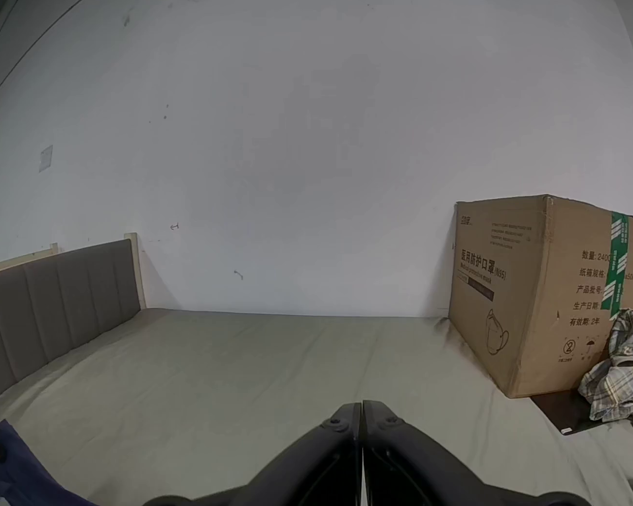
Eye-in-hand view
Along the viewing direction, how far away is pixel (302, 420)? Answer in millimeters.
512 millimetres
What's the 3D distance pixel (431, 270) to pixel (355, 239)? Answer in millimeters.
343 millimetres
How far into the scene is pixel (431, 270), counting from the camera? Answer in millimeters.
1075 millimetres
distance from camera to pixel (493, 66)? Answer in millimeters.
891 millimetres
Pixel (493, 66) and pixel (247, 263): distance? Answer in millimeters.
1423 millimetres
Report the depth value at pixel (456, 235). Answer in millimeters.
1035 millimetres
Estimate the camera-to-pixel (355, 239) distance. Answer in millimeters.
1109 millimetres
